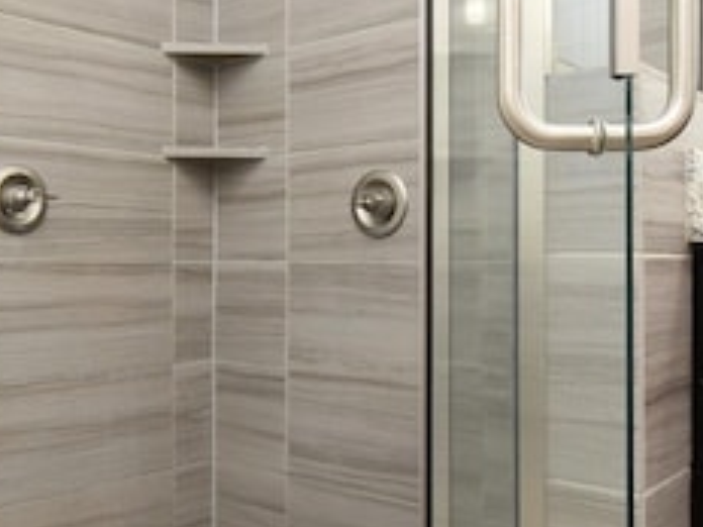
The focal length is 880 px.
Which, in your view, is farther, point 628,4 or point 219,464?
point 219,464

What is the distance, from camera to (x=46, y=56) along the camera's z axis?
1.98 meters

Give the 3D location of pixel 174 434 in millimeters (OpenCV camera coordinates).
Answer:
(-470, 447, 2261)

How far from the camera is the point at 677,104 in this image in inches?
27.2

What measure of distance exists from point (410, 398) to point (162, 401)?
0.65m

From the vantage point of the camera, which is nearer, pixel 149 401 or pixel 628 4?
pixel 628 4

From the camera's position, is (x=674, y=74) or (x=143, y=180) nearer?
(x=674, y=74)

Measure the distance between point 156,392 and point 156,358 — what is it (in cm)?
9

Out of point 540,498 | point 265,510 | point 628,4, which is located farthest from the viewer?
point 265,510

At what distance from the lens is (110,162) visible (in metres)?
2.11

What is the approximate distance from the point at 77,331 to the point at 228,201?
21.8 inches

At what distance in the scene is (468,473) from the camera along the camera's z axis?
1.06 m

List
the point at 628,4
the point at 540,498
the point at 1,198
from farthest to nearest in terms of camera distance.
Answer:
the point at 1,198 > the point at 540,498 > the point at 628,4

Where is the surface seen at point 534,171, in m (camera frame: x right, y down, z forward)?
(0.18, -0.09, 0.90)

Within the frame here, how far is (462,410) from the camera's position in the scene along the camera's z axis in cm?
108

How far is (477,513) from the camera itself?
40.7 inches

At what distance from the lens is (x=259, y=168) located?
2289 millimetres

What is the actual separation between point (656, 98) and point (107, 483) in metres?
1.53

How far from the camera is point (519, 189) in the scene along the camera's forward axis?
94 centimetres

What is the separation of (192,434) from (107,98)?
2.96ft

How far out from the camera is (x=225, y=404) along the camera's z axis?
2.34 m

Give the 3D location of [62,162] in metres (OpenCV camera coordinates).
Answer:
(-0.69, -0.24, 2.01)

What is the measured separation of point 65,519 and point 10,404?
31 centimetres
